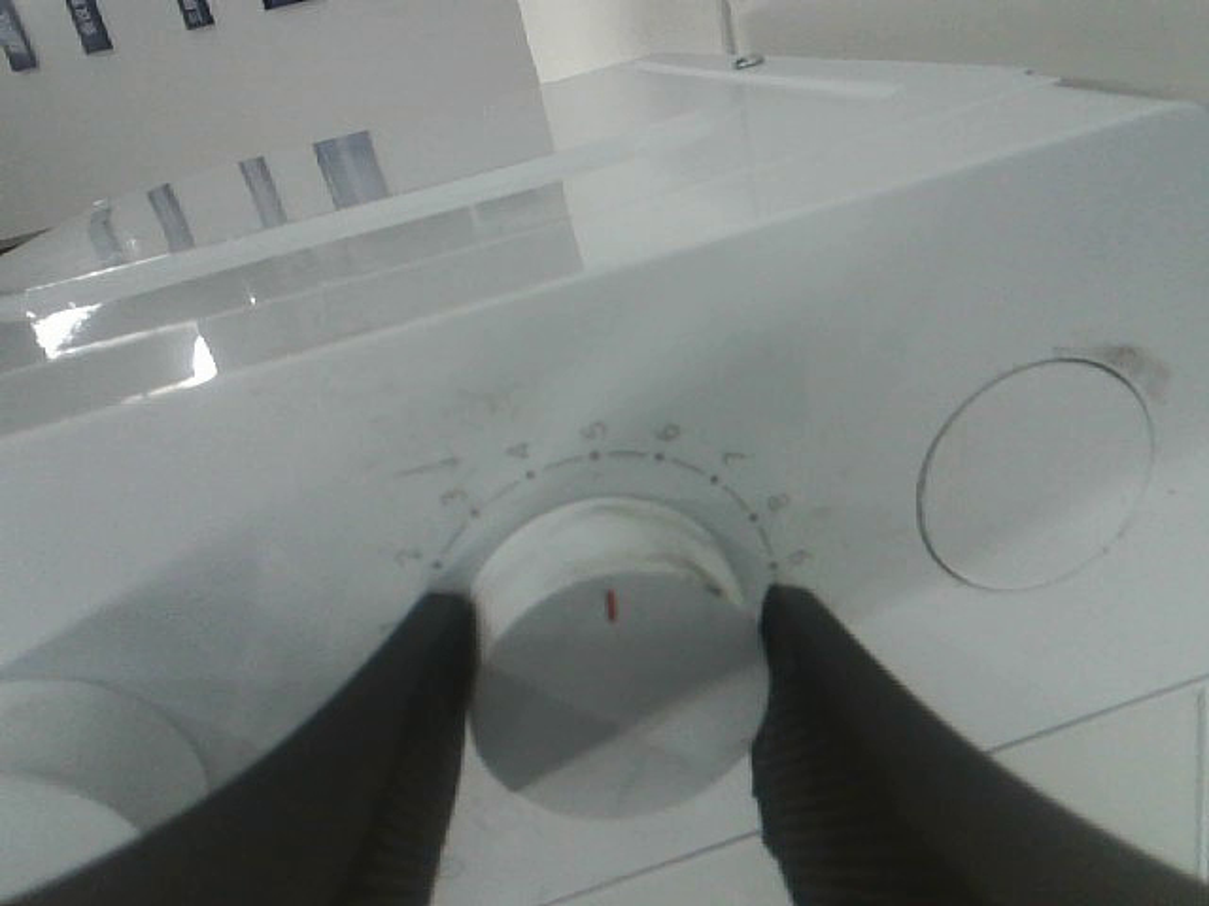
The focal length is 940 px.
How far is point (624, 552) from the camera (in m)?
0.11
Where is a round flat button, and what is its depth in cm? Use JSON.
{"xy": [1038, 474], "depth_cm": 13.2}
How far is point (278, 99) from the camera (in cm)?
247.7
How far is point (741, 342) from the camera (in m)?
0.12
